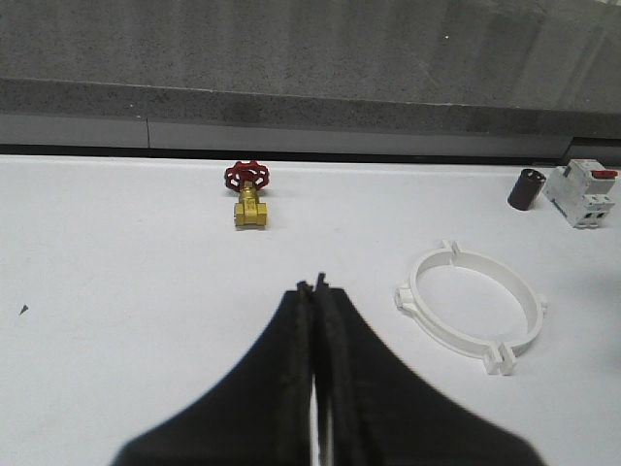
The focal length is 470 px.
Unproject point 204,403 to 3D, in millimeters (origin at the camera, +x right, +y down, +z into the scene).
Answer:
(-16, 28, 70)

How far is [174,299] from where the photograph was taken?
43.4 centimetres

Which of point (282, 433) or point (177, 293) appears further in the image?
point (177, 293)

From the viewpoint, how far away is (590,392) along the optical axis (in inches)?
16.40

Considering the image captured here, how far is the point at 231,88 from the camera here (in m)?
0.561

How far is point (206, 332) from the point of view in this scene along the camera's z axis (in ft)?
1.350

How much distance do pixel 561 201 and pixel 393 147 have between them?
0.225m

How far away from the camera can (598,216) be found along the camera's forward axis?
590mm

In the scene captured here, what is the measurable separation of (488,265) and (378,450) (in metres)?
0.496

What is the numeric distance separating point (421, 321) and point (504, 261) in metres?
0.152

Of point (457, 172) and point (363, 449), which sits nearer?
point (363, 449)

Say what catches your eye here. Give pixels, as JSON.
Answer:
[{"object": "ring", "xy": [437, 327]}]

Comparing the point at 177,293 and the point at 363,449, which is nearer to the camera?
the point at 363,449

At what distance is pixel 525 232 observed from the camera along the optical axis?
1.902 feet

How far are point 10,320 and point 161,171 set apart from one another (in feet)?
0.785

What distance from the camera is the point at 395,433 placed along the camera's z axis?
6.1 centimetres

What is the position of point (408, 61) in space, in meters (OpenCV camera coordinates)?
(0.147, -0.226, 0.721)

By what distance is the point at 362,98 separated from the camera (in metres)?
0.595
